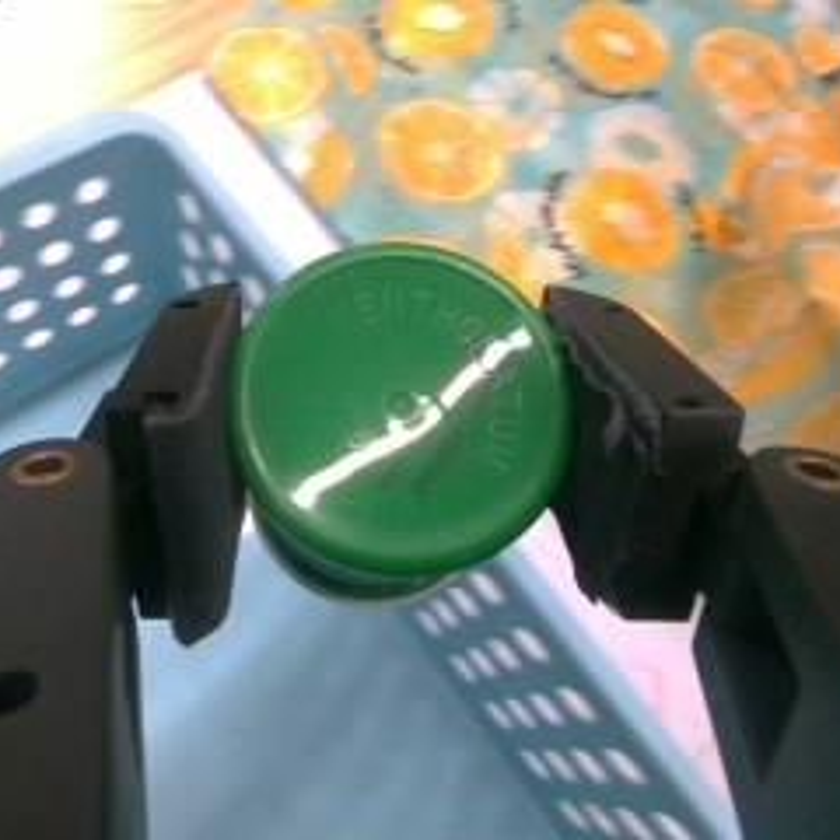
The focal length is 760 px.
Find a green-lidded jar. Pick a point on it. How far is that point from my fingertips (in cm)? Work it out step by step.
Where the fingertips would meet: pixel (372, 386), depth: about 10.8 cm
Green-lidded jar: pixel (397, 376), depth: about 8.3 cm
Ahead = object depth - fingertip depth = 8.3 - 10.8 = -2.5 cm
Right of the fingertips: about 0.2 cm
Down from the fingertips: about 0.0 cm
Total distance = sqrt(ahead^2 + right^2 + down^2) = sqrt((-2.5)^2 + 0.2^2 + 0.0^2) = 2.5 cm
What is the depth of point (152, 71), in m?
0.33
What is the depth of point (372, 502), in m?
0.08
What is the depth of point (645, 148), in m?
0.31
